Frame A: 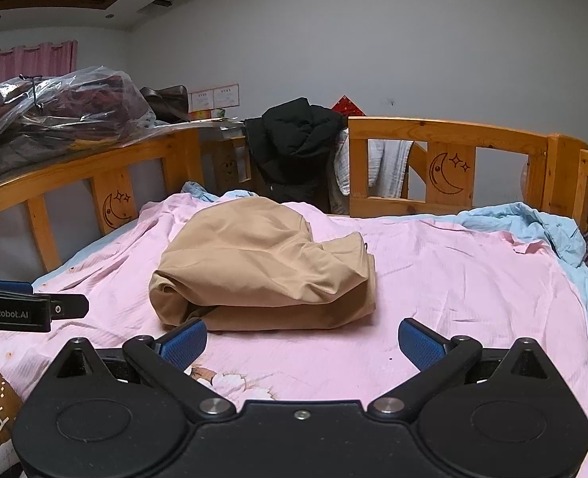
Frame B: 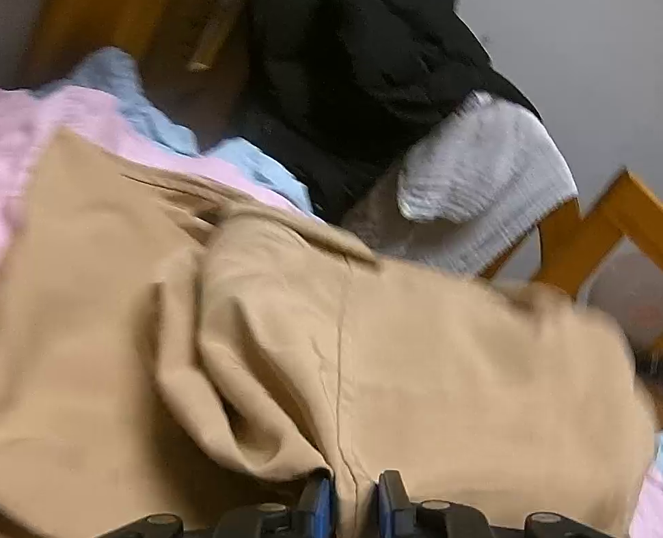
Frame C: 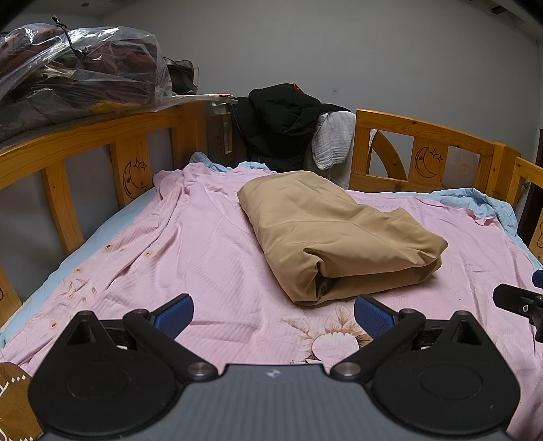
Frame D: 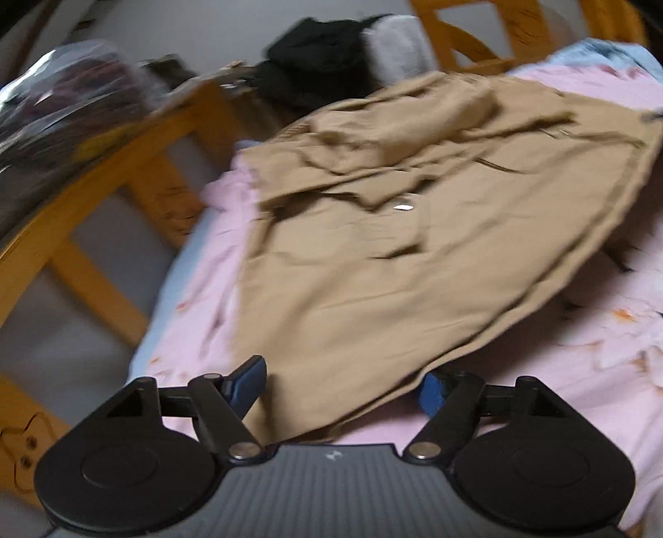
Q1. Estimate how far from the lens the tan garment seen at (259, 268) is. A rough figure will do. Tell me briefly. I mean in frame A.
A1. Approximately 1 foot.

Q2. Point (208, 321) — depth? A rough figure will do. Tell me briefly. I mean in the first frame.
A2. It's 1 foot away.

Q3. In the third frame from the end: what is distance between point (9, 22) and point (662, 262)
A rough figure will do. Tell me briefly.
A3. Estimated: 2 feet.

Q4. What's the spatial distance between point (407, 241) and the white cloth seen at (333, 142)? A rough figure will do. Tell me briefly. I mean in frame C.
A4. Around 3 feet, point to point.

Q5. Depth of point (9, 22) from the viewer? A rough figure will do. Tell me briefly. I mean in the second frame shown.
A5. Roughly 1 foot from the viewpoint.

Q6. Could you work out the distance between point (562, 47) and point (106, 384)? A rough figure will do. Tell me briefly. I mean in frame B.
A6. About 7 feet, straight-line.

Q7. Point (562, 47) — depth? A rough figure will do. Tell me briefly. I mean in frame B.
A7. Point (562, 47) sits about 6 feet away.

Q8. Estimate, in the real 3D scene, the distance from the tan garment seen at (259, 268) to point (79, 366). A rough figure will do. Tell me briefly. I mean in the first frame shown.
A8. That's roughly 1 foot.

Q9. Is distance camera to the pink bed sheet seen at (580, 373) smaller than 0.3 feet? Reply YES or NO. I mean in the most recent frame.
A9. NO.

